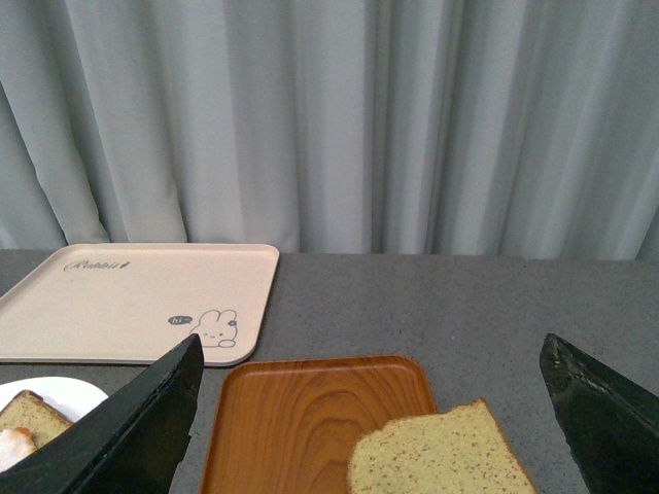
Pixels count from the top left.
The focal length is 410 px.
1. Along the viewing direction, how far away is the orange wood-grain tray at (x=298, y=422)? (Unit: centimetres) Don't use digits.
forty centimetres
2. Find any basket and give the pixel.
not visible
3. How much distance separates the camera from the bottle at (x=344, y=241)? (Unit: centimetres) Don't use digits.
not in this picture
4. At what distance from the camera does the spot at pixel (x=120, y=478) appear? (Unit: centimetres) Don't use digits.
seven centimetres
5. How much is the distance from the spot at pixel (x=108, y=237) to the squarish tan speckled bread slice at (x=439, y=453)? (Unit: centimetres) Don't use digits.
sixty-three centimetres
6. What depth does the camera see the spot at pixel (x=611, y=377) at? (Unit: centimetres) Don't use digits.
eight centimetres
